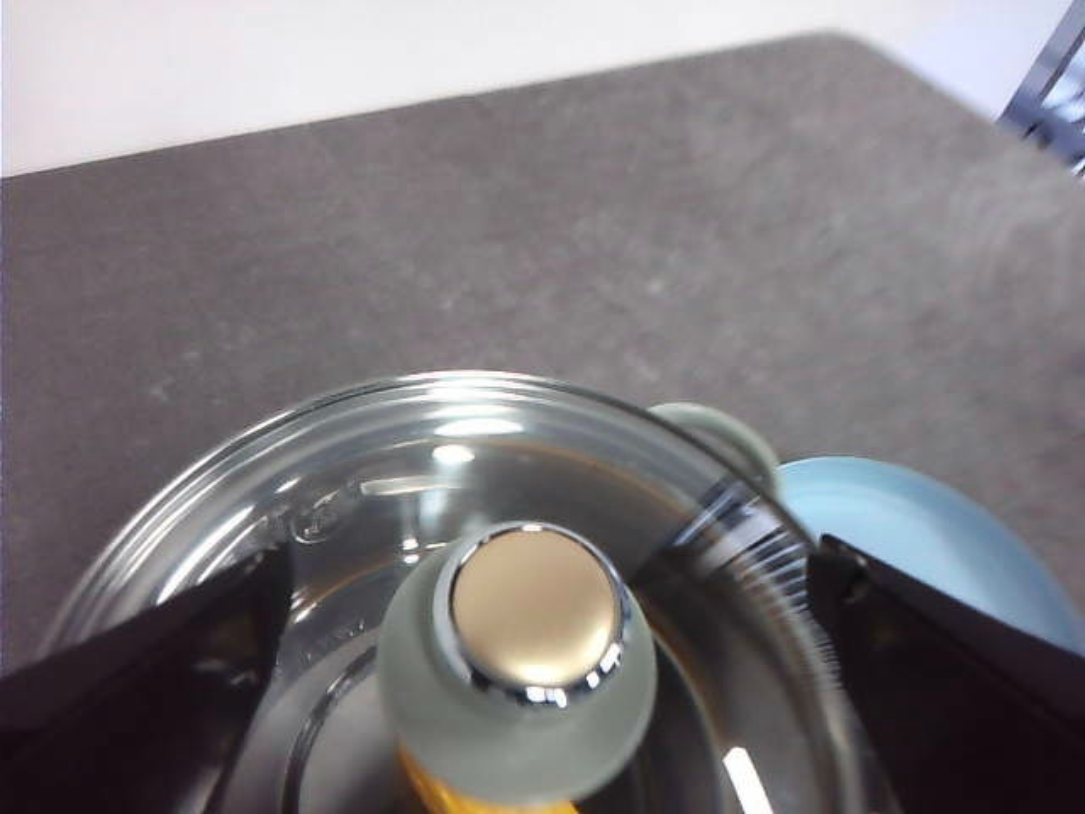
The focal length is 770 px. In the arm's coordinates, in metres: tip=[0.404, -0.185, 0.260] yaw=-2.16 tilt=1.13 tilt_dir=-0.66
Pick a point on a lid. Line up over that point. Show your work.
Lid: at (409, 492)
Where the gripper would land: (523, 686)
Error right in the image: about -0.037 m
Error up in the image: about 0.103 m
Image right, in the arm's axes = (cos(yaw), sin(yaw)) = (cos(-2.16), sin(-2.16)) = (-0.556, -0.831)
Image up, in the arm's axes = (-sin(yaw), cos(yaw)) = (0.831, -0.556)
Move = error right * image right + error up * image up = -0.037 * (-0.556, -0.831) + 0.103 * (0.831, -0.556) = (0.106, -0.027) m
New position = tip + move = (0.404, -0.185) + (0.106, -0.027) = (0.510, -0.212) m
Length of the move = sqrt(0.106^2 + (-0.027)^2) = 0.109 m
Already lined up (within 0.02 m)? 0.109 >= 0.02, so no
